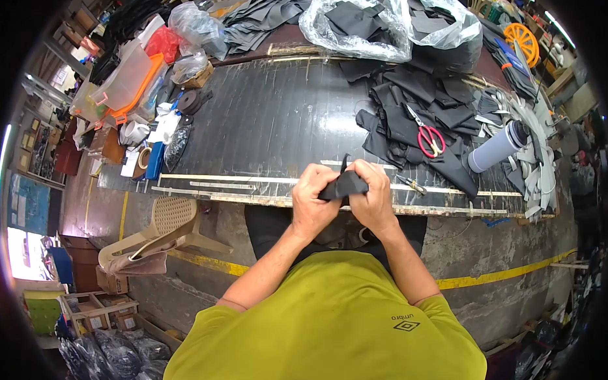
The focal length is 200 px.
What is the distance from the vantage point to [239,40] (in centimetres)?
67.2

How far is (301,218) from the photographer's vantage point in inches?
14.03

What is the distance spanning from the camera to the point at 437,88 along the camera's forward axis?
0.542 meters

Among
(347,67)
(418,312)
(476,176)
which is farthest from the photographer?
(347,67)

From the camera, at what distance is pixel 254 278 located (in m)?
0.368

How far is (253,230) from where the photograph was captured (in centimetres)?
67.5

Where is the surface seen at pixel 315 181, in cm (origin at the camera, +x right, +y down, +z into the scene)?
(2.0, -1.4, 33.6)

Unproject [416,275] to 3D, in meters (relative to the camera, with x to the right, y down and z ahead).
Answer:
(0.222, 0.168, 0.326)

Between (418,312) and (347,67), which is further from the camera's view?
(347,67)

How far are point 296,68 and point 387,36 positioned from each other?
38.7 centimetres

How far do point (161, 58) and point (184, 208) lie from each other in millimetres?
790

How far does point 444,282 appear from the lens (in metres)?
1.037

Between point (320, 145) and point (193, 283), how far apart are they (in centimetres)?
149.0

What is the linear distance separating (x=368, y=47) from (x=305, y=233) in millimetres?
564

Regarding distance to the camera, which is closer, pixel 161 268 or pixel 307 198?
pixel 307 198

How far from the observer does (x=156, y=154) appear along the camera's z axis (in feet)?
2.029

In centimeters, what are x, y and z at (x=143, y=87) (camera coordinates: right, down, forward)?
(-66.8, -43.1, 54.4)

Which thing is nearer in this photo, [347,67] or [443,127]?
[443,127]

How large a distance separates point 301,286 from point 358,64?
75.5 centimetres

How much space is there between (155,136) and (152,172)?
184 millimetres

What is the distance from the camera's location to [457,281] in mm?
1027

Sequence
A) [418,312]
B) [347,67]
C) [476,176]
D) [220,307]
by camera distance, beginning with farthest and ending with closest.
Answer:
1. [347,67]
2. [476,176]
3. [220,307]
4. [418,312]

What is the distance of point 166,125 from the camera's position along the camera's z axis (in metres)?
0.677
